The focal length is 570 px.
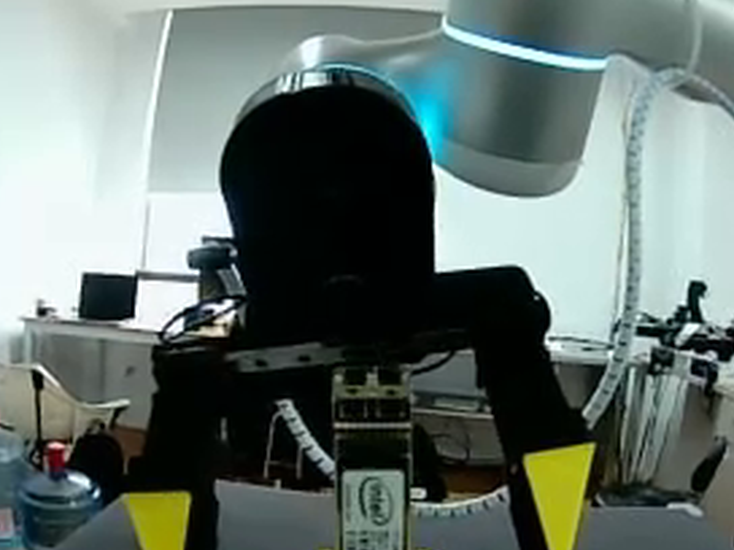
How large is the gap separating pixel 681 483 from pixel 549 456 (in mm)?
2378

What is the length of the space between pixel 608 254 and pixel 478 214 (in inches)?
29.04

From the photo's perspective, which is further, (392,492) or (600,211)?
(600,211)

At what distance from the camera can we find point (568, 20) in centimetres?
25.8

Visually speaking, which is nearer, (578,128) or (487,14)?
(487,14)

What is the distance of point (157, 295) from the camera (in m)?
3.060

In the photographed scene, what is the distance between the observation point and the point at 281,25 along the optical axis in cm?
304.0

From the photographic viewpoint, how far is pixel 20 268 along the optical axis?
7.872ft

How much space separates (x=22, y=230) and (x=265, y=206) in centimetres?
276.8

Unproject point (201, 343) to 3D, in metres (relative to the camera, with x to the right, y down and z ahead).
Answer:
(-0.059, 0.024, 0.194)

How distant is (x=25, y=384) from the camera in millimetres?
1732

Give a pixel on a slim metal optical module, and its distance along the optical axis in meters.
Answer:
(371,486), 0.105 meters

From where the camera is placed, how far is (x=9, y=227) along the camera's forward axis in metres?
2.295

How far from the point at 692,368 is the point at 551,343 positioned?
73.0 cm

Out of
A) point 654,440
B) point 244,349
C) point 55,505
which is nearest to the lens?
point 244,349

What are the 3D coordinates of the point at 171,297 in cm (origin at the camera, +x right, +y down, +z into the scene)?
(-109.8, 11.2, 306.0)

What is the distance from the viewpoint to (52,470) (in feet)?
4.469

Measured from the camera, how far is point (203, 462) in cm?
15.5
